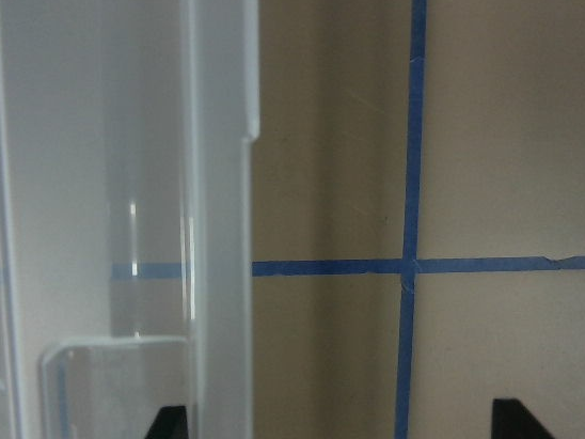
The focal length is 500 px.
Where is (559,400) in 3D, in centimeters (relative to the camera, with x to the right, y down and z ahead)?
(20.3, 13.7, 36.9)

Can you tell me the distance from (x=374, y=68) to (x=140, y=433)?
0.927 ft

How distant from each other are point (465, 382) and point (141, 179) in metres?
0.27

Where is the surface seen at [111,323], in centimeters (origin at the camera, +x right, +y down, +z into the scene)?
(-11.5, 6.6, 31.5)

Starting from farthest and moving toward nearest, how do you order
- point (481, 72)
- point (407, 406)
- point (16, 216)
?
point (407, 406) > point (481, 72) > point (16, 216)

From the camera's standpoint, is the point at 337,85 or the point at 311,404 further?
the point at 311,404

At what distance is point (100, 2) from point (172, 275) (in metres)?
0.17

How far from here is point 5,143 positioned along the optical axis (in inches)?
11.58

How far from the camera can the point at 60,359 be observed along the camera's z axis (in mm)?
313

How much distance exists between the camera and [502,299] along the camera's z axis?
0.35 metres

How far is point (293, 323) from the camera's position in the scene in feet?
1.09

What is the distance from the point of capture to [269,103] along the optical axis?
1.029 ft

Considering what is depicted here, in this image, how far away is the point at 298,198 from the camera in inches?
12.72

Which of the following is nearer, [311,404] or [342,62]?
[342,62]

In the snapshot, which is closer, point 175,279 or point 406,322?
point 175,279

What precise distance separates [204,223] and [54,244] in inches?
3.56

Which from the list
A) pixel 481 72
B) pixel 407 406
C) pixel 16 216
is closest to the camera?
pixel 16 216

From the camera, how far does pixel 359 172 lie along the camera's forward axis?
1.072ft

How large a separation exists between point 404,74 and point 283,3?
3.46 inches

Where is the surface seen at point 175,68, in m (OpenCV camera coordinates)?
(-0.070, -0.091, 0.303)

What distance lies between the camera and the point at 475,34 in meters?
0.33

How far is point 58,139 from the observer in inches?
11.74

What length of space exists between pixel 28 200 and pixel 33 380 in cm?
11.4
